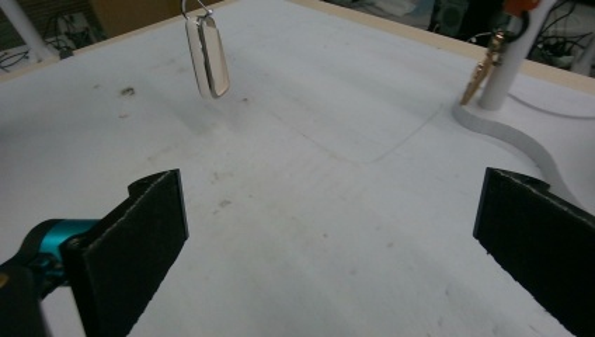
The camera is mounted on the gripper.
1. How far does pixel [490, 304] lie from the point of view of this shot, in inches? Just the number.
6.9
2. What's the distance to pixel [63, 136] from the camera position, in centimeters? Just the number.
32.1
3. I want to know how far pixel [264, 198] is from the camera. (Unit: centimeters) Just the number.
24.2
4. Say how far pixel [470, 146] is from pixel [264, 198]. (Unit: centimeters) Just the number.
18.4
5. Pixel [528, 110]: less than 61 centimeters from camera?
yes
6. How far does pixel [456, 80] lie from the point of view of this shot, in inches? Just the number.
13.4
